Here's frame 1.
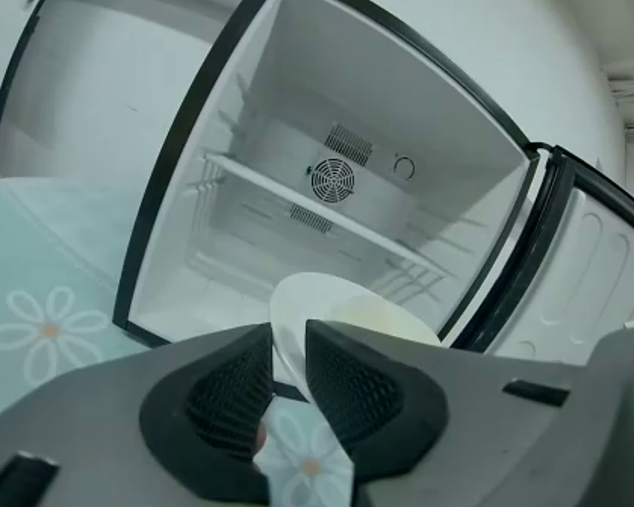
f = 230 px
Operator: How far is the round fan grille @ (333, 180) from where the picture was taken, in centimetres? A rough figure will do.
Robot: 40 cm.
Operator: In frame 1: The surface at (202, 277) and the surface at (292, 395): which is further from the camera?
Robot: The surface at (202, 277).
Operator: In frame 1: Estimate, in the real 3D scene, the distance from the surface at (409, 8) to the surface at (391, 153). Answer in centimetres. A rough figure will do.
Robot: 51 cm.
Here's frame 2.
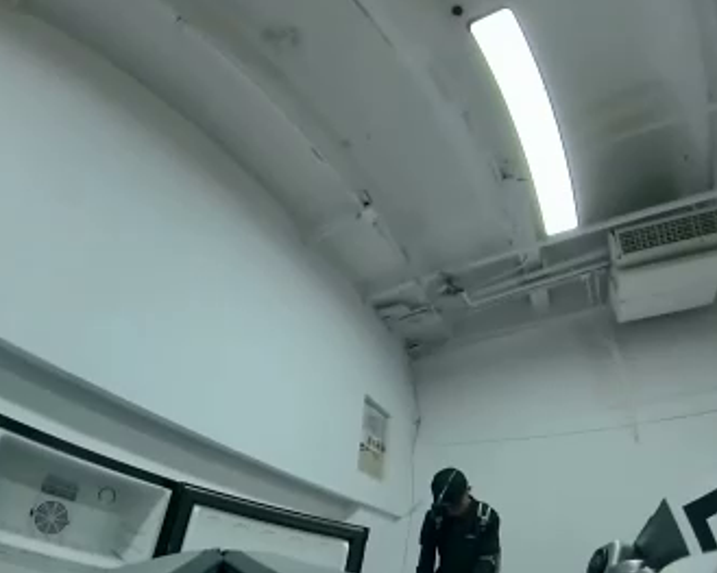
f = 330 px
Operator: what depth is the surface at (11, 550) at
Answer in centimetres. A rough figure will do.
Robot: 27 cm.
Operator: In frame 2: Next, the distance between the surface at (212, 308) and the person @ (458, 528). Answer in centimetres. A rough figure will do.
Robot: 167 cm.
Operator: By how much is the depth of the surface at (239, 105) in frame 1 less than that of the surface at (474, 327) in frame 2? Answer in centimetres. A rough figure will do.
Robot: 307 cm.
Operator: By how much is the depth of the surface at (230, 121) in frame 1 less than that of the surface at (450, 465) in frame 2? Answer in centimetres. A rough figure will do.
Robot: 244 cm.
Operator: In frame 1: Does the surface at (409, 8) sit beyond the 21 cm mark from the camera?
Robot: Yep.
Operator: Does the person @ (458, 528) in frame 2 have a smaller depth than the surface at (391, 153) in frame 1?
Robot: Nope.
